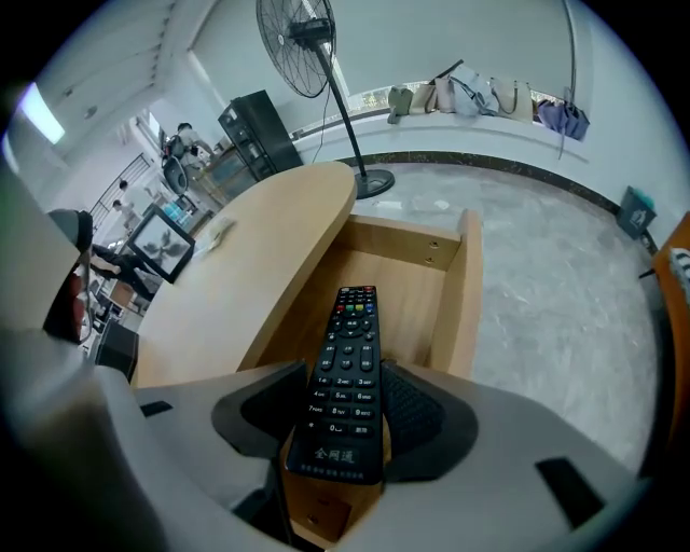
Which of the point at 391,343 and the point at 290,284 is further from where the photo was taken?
the point at 391,343

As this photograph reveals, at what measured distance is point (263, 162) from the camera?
51.05 inches

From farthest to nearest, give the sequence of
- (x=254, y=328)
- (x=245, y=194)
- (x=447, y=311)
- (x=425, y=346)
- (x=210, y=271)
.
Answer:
(x=245, y=194) > (x=210, y=271) > (x=425, y=346) > (x=447, y=311) > (x=254, y=328)

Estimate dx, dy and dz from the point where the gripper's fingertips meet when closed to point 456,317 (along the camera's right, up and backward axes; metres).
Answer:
(0.093, 0.023, -0.005)

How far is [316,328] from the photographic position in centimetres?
20.5

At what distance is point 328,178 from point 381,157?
1395 millimetres

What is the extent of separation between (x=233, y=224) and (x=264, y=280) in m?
0.218

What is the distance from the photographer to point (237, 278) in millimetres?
155

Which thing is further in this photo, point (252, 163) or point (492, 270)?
point (252, 163)

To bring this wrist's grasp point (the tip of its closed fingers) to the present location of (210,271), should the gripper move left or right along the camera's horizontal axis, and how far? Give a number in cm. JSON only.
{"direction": "left", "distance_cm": 18.9}

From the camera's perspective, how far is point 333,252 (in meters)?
0.273

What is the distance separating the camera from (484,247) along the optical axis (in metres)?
0.552

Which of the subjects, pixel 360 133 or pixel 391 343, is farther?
pixel 360 133

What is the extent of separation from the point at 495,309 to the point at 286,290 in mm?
626

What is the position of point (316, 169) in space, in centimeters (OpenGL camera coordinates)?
(-6.0, 21.5, -27.8)

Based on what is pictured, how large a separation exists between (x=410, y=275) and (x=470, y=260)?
0.301 feet

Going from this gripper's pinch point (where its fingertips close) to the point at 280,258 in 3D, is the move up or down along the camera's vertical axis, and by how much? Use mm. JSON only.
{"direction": "up", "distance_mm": 73}

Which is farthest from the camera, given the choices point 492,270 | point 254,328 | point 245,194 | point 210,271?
point 492,270

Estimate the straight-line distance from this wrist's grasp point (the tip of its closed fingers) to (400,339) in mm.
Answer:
95

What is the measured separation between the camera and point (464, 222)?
0.161 metres

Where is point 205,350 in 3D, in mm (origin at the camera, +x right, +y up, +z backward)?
(-132, -67, -114)

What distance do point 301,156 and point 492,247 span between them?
1.958 m

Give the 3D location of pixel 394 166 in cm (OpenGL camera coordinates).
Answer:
(39.7, 95.6, -117.8)

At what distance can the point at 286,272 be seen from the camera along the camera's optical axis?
0.135m

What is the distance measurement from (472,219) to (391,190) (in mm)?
991

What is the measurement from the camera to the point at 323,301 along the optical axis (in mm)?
226

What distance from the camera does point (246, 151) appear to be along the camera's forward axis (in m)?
1.227
